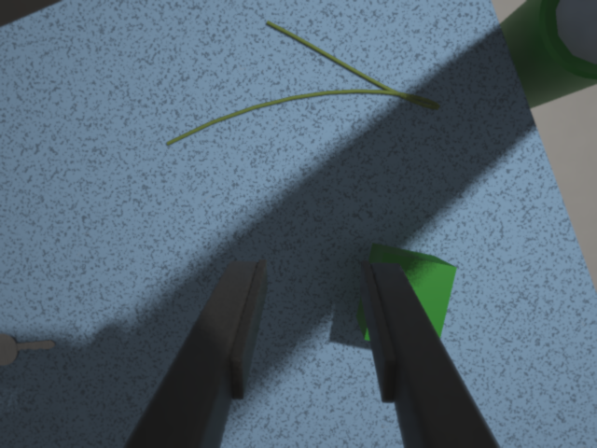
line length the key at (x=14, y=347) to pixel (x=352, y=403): 281 millimeters
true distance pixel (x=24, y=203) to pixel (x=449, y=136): 344 millimeters
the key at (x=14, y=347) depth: 377 millimeters
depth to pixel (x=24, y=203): 371 millimeters
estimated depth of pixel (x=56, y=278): 375 millimeters
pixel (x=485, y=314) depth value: 369 millimeters
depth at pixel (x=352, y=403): 377 millimeters
